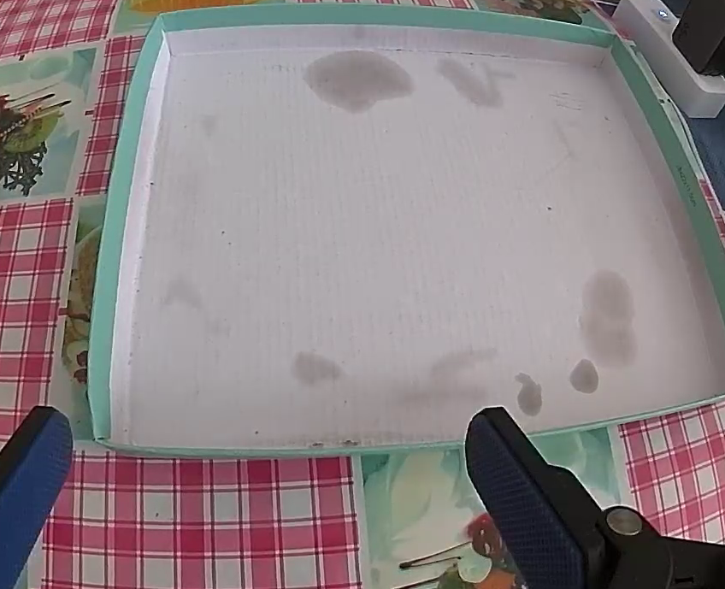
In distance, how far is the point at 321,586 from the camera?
172 mm

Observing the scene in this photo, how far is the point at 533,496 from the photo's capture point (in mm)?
83

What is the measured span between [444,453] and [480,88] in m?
0.203

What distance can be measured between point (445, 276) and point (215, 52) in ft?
0.601

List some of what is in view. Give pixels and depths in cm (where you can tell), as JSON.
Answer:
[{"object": "white power strip", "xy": [674, 54], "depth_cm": 31.4}, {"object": "black charger", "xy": [717, 20]}]

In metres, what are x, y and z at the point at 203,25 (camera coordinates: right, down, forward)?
(-0.085, -0.153, 0.259)

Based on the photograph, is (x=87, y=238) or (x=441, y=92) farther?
(x=441, y=92)

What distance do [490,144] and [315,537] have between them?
20.8 centimetres

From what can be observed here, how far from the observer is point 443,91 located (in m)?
0.281

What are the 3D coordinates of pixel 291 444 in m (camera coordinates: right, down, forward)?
(-0.026, 0.057, 0.195)

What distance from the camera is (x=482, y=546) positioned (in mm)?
186

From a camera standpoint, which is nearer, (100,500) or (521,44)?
(100,500)

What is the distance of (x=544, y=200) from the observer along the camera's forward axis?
0.257 meters

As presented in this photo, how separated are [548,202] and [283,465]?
180 millimetres

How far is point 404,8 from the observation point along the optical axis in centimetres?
27.0

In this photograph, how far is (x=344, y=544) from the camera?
181mm

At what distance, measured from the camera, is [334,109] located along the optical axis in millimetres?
264

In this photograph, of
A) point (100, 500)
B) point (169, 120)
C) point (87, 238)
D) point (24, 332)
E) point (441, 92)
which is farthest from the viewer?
point (441, 92)
